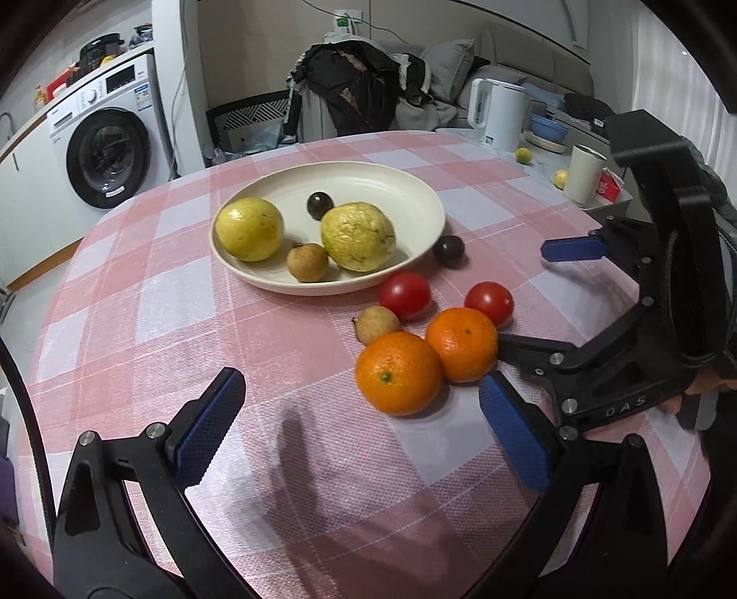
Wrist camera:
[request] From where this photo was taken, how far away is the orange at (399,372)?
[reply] Roughly 14.5 cm.
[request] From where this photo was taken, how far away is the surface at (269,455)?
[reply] Roughly 14.5 cm.
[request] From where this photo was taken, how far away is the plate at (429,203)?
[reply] Roughly 29.9 cm.
